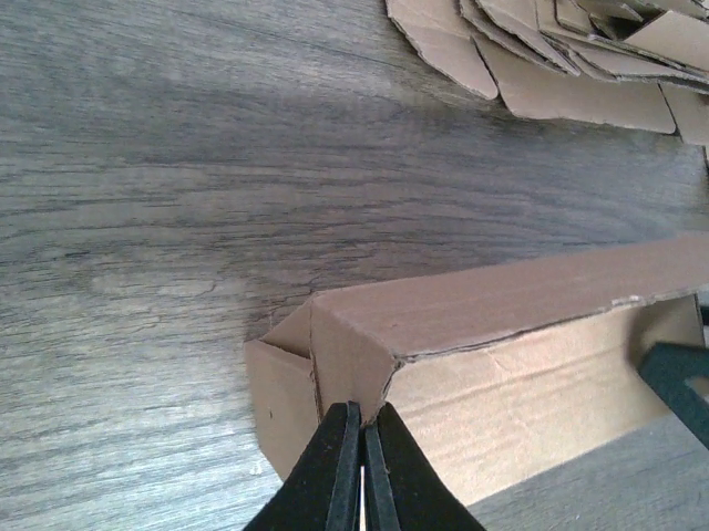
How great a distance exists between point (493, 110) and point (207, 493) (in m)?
0.257

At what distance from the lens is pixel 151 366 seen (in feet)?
0.585

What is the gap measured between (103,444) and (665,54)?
0.388 m

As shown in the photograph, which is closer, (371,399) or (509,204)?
(371,399)

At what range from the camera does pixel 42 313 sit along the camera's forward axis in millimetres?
163

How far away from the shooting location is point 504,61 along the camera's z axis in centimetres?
25.8

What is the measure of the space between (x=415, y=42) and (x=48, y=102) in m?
0.171

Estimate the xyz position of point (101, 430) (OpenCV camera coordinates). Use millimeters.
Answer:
(-102, 64, 170)

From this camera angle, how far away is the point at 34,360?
0.161 metres

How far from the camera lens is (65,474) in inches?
6.46

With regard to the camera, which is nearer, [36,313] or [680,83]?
[36,313]

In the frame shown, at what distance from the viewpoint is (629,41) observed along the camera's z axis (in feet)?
0.885

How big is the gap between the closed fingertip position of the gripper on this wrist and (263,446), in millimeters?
108

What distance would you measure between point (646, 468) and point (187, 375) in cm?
32.4

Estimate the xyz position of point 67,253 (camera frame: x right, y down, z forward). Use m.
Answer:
(-0.114, -0.006, 0.168)

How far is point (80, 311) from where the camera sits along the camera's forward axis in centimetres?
16.8

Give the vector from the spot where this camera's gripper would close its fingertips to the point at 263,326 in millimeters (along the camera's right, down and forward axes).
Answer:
(-44, -8, 104)

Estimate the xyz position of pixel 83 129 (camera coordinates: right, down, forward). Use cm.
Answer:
(-11.0, -5.6, 17.2)

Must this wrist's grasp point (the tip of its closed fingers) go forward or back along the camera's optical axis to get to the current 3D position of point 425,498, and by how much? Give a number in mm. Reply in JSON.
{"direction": "back", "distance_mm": 39}

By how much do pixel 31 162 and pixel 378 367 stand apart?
0.165m

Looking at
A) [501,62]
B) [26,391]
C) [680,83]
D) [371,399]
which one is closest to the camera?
[371,399]

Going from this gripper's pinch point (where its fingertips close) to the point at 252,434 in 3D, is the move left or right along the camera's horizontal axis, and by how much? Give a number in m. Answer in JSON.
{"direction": "left", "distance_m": 0.049}

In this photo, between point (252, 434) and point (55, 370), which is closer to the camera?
point (55, 370)

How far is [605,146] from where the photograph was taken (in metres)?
0.308

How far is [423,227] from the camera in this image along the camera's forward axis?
239mm

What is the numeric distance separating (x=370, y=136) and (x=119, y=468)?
0.189 meters

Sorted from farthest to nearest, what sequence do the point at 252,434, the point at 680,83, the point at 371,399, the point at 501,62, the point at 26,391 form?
the point at 680,83 > the point at 501,62 > the point at 252,434 > the point at 26,391 > the point at 371,399
